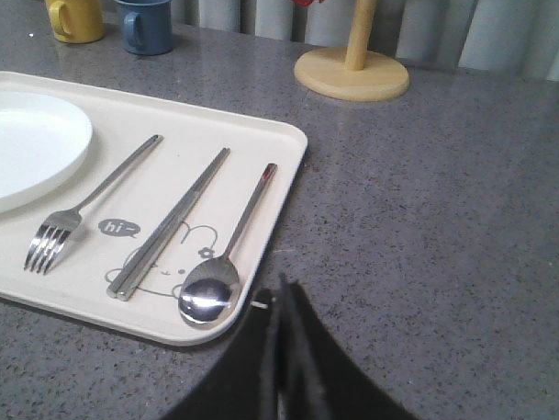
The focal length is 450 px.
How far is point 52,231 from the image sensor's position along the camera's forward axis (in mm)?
312

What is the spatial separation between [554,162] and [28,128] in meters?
0.516

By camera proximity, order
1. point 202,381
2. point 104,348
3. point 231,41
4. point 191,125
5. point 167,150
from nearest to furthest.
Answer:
point 202,381
point 104,348
point 167,150
point 191,125
point 231,41

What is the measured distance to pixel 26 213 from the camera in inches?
13.42

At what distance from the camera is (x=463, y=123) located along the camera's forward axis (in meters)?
0.513

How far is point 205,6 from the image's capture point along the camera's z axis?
0.687m

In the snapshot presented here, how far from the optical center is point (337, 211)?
375mm

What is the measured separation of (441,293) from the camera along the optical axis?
315mm

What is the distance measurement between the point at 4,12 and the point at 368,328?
727mm

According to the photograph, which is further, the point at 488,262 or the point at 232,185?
the point at 232,185

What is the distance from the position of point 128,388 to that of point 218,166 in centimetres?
21.1

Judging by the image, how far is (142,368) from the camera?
25.7 centimetres

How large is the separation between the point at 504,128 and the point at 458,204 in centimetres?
17.3

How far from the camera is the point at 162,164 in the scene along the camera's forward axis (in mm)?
405

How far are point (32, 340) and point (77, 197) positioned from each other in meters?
0.130

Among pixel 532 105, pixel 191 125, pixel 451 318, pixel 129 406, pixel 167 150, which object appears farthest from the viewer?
pixel 532 105

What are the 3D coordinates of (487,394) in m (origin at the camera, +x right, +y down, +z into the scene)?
(0.116, 0.103, 0.260)

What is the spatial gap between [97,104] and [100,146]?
0.284 feet

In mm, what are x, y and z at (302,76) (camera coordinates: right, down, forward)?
(29, -168, 567)

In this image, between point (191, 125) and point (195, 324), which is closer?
point (195, 324)

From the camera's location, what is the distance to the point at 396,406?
0.218 ft

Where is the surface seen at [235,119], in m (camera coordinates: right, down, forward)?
(-0.045, -0.094, 0.463)

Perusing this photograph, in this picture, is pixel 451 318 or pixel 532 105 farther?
pixel 532 105
